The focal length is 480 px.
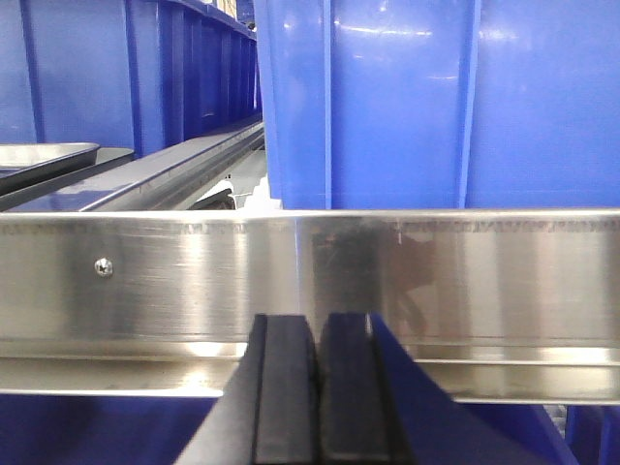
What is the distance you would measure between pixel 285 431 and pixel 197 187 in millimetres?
392

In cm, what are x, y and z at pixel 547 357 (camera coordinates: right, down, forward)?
(11.1, 6.6, 22.6)

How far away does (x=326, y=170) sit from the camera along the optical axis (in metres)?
0.24

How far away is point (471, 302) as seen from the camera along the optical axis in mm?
221

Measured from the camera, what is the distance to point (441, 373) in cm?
22.3

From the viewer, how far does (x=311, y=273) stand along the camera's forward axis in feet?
0.73

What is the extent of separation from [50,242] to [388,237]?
0.16 m

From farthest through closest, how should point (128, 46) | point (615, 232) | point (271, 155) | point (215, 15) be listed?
point (215, 15) → point (128, 46) → point (271, 155) → point (615, 232)

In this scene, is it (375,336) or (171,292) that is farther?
(171,292)

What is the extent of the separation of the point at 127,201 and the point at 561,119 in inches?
9.39

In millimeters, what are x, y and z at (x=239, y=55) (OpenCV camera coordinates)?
(-115, -264, 785)

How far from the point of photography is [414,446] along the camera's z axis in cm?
6.6

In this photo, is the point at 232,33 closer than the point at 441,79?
No

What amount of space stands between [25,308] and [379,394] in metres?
0.21

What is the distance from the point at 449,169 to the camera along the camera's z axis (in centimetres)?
24.2

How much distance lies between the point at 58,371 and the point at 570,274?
24.6cm

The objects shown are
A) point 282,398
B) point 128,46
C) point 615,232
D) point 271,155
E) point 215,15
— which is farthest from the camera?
point 215,15

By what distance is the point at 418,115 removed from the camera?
9.25 inches

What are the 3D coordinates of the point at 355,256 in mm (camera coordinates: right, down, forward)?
(21, 18, 221)

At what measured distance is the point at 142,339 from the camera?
0.755 feet

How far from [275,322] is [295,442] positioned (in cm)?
3.7

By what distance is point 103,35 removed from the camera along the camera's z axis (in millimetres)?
450
